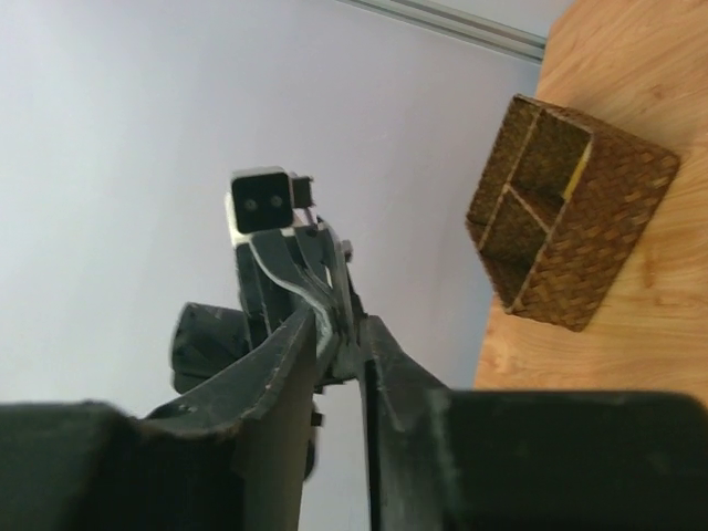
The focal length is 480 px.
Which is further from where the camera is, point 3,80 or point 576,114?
point 3,80

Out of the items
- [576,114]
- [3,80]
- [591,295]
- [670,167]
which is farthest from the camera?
[3,80]

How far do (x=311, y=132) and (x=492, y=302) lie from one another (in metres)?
0.389

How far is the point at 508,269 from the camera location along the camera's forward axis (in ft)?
1.901

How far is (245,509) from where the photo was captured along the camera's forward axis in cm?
6.3

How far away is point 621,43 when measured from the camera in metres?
0.533

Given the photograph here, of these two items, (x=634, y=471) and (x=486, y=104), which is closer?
(x=634, y=471)

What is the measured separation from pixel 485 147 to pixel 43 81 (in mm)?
704

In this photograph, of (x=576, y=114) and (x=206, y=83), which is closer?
(x=576, y=114)

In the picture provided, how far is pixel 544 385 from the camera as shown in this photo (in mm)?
518

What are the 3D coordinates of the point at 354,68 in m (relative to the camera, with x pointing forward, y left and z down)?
(0.775, -0.001, -0.324)

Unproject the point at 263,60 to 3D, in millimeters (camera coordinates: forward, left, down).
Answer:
(759, 145, -330)

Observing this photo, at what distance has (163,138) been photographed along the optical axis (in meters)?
0.736

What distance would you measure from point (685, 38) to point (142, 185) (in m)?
0.704

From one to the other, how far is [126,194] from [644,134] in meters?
0.686

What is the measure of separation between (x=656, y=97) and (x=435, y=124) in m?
0.375

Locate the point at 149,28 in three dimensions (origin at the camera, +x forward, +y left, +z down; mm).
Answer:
(743, 322, -375)

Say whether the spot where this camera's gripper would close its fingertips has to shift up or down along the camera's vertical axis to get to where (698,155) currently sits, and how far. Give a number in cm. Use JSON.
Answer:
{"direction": "up", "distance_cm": 10.7}

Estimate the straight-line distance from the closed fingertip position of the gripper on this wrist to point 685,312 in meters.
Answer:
0.329

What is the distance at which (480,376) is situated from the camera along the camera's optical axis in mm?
688

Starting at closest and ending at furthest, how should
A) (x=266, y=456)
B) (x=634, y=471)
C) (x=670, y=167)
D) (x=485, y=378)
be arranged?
(x=634, y=471) < (x=266, y=456) < (x=670, y=167) < (x=485, y=378)

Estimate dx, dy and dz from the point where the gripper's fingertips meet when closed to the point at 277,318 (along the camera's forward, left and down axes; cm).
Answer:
(13.5, 4.1, 1.4)

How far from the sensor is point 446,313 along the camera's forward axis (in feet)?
2.519

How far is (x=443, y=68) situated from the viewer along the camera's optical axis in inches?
31.12

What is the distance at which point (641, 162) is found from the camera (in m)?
0.397

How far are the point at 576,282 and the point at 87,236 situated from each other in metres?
0.674

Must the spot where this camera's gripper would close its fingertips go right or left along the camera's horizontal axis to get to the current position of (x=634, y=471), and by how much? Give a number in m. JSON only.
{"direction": "right", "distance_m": 0.024}
